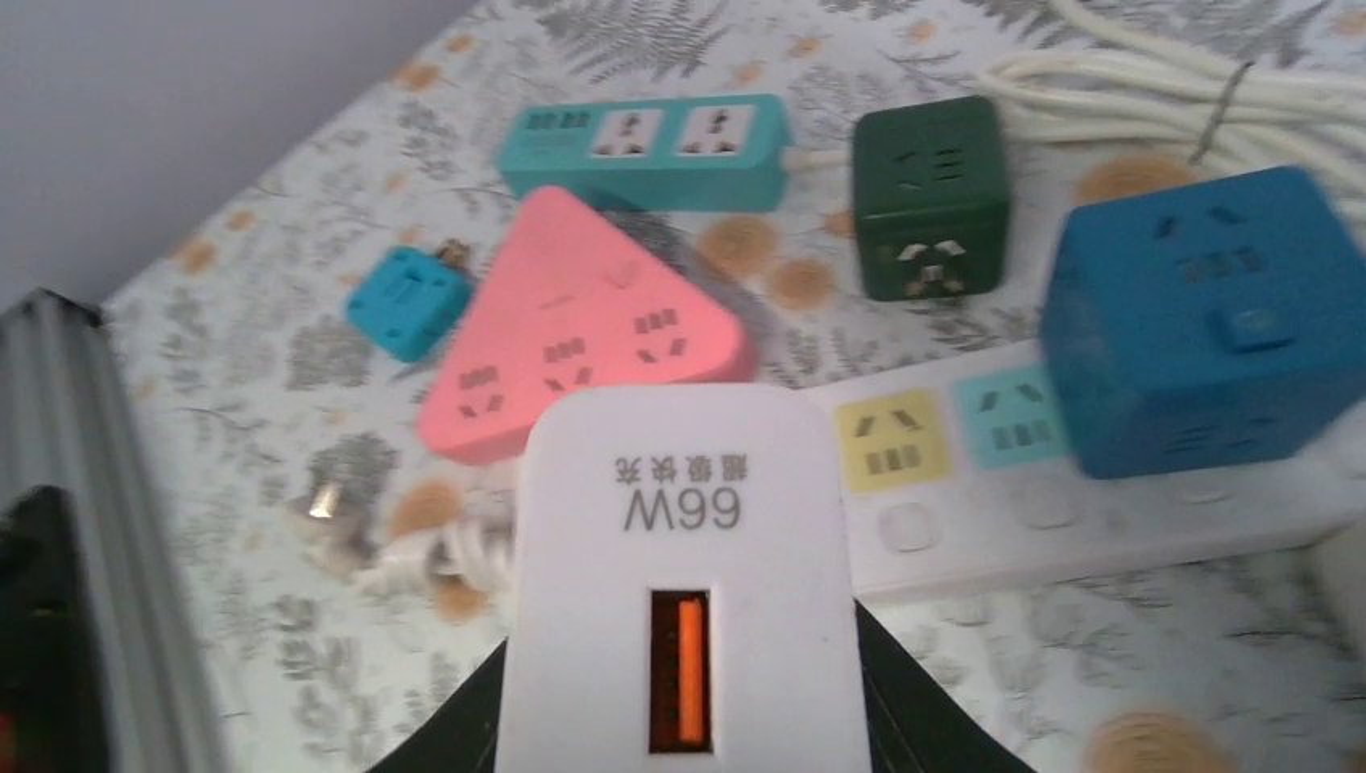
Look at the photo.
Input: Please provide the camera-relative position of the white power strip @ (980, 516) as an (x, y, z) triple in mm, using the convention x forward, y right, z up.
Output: (217, 93, -39)
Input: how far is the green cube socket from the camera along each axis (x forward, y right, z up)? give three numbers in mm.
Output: (250, 89, 77)
